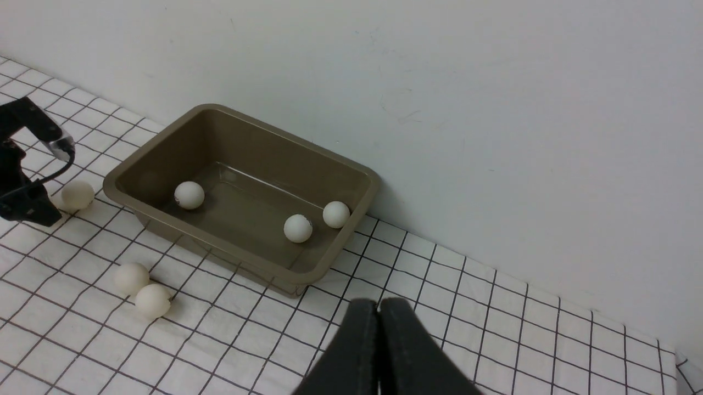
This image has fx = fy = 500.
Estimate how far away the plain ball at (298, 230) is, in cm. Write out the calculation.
Actual size ~ 4.0 cm
Edge pixels: (287, 219), (307, 239)
Apparent size = sqrt((307 - 287)**2 + (239 - 219)**2) = 28 px
Depth = focal length * actual size / apparent size = 500 * 4.0 / 28 = 71.4 cm
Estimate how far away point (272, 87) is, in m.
0.709
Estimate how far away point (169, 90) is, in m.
0.804
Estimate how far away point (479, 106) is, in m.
0.593
